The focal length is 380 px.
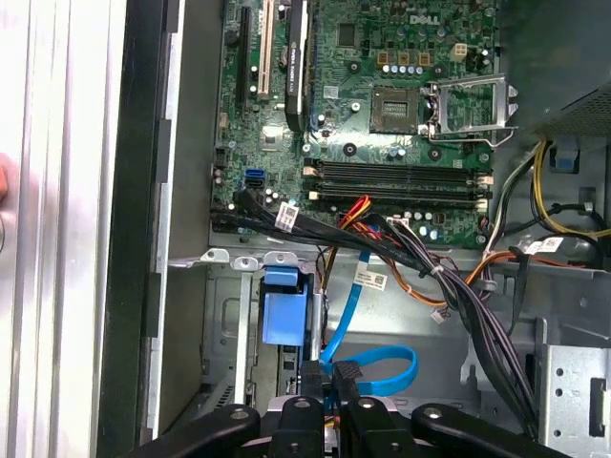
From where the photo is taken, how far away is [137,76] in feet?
0.597

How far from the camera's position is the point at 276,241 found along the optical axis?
0.343 m

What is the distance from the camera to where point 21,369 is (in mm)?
360

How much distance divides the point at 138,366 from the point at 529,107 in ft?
1.046

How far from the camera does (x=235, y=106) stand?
1.114 feet

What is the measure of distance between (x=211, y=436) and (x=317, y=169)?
25.3 centimetres

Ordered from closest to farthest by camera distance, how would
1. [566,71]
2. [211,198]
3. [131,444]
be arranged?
[131,444], [566,71], [211,198]

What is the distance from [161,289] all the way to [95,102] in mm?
269

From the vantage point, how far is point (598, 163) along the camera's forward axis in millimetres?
337

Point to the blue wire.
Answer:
(387, 386)

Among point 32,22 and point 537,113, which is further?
point 32,22

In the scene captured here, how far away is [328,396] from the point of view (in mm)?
147

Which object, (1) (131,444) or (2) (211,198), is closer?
(1) (131,444)

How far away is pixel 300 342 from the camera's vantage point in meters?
0.194

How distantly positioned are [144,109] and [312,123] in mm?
180

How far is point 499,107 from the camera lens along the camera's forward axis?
30.9 cm

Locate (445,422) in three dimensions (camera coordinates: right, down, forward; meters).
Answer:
(0.039, 0.052, 0.104)

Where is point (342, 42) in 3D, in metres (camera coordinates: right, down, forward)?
(0.035, -0.172, 0.339)
